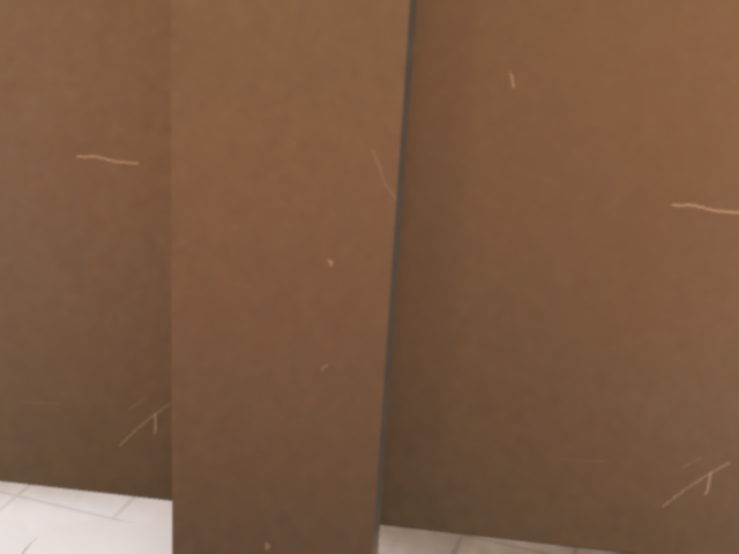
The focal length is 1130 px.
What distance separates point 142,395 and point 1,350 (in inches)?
1.69

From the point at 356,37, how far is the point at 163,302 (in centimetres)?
10.0

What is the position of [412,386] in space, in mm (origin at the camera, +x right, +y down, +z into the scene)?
(12, 30, 314)

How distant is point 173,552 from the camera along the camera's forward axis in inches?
12.18

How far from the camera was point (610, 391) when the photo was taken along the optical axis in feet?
1.011

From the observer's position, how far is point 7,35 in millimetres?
293

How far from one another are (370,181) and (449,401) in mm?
76

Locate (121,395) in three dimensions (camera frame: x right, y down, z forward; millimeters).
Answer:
(-72, 34, 325)

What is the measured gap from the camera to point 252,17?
259mm

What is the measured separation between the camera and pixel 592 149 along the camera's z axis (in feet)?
0.941

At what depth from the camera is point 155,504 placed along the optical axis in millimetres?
474

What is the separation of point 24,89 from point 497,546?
269 millimetres

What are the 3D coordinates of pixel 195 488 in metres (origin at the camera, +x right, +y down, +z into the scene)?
(-0.047, 0.057, 0.302)

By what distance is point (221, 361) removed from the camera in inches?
11.36

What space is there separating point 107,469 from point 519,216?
14.3cm

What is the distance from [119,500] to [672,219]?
28.2 centimetres

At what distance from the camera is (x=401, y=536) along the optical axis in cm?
46.4

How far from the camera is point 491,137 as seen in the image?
11.37 inches
